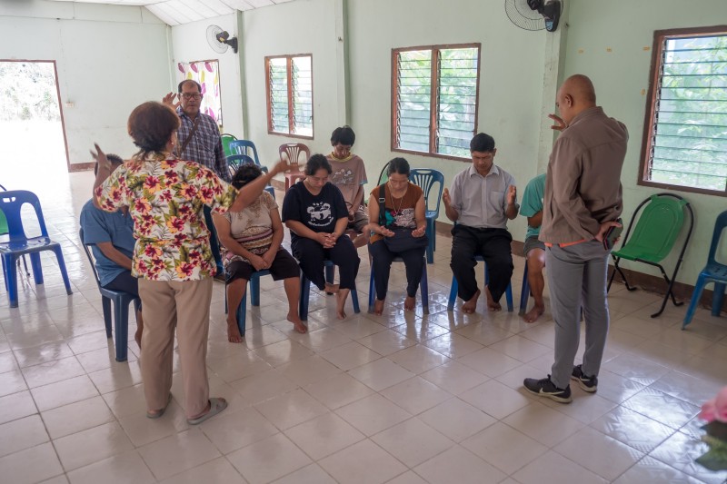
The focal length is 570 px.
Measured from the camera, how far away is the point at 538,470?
7.62 ft

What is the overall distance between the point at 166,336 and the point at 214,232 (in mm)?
1271

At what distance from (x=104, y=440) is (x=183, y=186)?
1.21 meters

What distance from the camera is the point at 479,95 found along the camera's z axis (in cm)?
533

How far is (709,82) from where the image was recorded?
3.83 m

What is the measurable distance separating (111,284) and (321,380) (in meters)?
1.31

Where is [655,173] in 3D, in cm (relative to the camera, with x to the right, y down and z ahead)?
(216, -50, 423)

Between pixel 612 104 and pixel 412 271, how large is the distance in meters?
2.03

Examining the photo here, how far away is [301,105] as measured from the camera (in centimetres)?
791

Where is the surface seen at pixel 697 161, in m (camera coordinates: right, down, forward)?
(2.33, -0.56, 3.98)

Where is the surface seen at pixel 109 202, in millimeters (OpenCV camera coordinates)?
(-1052, -162, 2365)

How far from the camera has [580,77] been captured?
2.57 meters

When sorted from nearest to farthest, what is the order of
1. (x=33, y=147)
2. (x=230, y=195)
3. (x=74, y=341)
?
(x=230, y=195) → (x=74, y=341) → (x=33, y=147)

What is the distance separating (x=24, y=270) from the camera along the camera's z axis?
494 cm

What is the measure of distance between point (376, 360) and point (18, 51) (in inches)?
372

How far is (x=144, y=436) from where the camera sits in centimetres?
257

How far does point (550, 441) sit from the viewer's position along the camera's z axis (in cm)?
252

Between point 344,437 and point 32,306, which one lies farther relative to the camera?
point 32,306

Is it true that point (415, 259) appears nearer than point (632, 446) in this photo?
No

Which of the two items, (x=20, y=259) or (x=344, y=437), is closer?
(x=344, y=437)

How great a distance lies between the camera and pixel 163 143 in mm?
2334

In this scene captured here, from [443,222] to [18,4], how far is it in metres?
8.31

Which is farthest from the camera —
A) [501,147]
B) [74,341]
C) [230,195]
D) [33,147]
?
[33,147]
